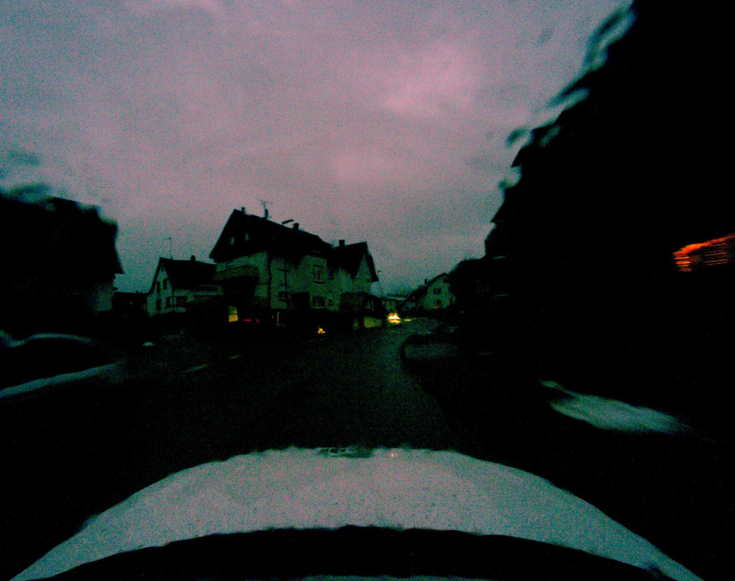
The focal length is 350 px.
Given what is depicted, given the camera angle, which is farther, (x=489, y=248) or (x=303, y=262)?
(x=303, y=262)

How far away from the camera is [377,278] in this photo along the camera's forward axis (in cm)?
5857

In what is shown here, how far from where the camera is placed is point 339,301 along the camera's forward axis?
130 feet

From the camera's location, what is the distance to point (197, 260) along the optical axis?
171ft

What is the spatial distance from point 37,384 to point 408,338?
698 inches

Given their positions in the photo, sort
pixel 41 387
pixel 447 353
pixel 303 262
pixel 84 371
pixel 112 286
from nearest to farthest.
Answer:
pixel 41 387 → pixel 84 371 → pixel 447 353 → pixel 112 286 → pixel 303 262

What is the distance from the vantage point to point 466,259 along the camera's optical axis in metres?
44.7

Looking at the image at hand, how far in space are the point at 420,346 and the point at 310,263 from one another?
20619mm

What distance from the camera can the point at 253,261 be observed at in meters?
31.7

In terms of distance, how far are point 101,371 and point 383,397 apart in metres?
4.55

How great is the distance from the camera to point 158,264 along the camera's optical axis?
4818cm

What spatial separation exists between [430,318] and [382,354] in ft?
197

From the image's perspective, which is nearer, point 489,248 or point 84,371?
point 84,371

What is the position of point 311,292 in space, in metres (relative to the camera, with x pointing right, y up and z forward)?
(-5.40, -0.26, 33.14)

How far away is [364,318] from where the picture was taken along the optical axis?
42889 millimetres

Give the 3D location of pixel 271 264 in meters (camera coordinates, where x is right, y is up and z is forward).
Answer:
(-8.74, 2.25, 31.12)

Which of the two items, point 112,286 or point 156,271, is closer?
point 112,286

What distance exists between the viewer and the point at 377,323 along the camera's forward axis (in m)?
49.0

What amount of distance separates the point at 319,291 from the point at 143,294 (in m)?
40.5

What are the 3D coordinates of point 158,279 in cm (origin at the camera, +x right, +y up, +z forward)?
(-2986, 155, 4790)

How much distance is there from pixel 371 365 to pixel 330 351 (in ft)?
14.0

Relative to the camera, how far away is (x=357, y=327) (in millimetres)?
38955

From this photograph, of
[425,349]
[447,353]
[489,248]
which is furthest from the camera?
[489,248]
